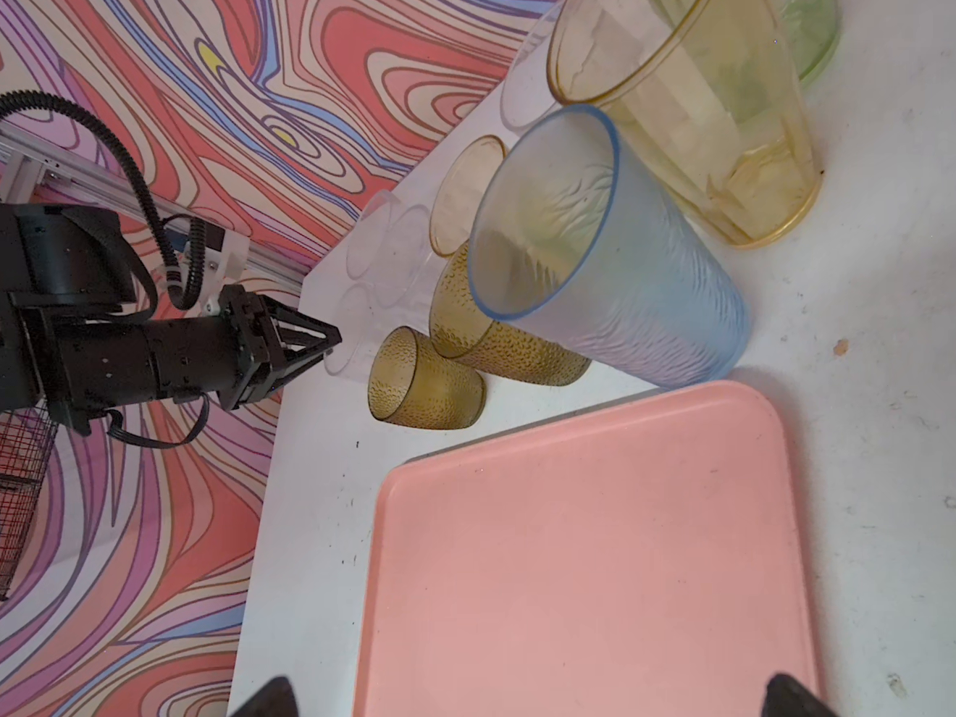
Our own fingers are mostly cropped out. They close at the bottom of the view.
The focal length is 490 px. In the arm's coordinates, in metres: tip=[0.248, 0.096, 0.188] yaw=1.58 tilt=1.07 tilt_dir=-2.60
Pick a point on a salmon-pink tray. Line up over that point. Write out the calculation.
Salmon-pink tray: at (590, 605)
Where the gripper would land: (804, 674)
Offset right in the image ≈ -0.115 m
Offset up in the image ≈ 0.031 m
Image right, in the arm's axes = (cos(yaw), sin(yaw)) = (cos(1.58), sin(1.58)) = (-0.009, 1.000)
Image up, in the arm's axes = (-sin(yaw), cos(yaw)) = (-1.000, -0.009)
Move = offset right × image right + offset up × image up = -0.115 × (-0.009, 1.000) + 0.031 × (-1.000, -0.009) = (-0.030, -0.115) m
Goal = tip + move = (0.248, 0.096) + (-0.030, -0.115) = (0.218, -0.019) m
Distance to move = √((-0.030)² + (-0.115)²) = 0.119 m
Lined up before moving (within 0.02 m)? 0.119 ≥ 0.02, so no
